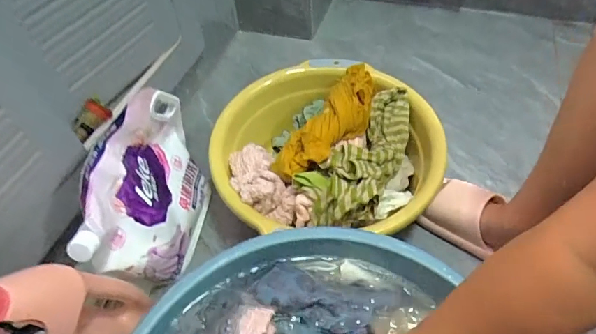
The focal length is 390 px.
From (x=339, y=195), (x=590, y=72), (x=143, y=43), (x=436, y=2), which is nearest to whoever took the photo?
(x=590, y=72)

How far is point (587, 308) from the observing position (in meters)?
0.278

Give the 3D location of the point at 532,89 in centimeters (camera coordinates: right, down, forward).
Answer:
(49.0, -16.2, 82.3)

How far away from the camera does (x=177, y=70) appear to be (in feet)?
2.709

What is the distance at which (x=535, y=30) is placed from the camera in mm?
1012

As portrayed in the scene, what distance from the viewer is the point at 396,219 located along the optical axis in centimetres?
53.7

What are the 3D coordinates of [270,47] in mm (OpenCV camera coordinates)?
(-74, -324, 1065)

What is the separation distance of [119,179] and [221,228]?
0.786 ft

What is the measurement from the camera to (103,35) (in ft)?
2.769

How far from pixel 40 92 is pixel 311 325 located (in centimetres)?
47.8

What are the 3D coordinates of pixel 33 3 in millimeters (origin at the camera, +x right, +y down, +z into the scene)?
(-521, -323, 775)

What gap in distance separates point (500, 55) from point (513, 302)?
814mm

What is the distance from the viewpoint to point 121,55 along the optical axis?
0.888m

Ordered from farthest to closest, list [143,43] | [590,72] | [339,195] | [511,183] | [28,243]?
[143,43] → [511,183] → [28,243] → [339,195] → [590,72]

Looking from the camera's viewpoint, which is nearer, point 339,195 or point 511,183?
point 339,195

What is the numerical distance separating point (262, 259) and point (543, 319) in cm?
30.2

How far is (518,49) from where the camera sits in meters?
0.985

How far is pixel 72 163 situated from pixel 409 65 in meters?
0.728

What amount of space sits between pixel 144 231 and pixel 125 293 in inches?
4.09

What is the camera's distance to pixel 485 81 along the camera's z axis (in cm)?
88.6

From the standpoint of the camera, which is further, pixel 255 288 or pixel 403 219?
pixel 403 219

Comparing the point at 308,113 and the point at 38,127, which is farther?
the point at 308,113

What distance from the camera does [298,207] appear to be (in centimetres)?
55.2
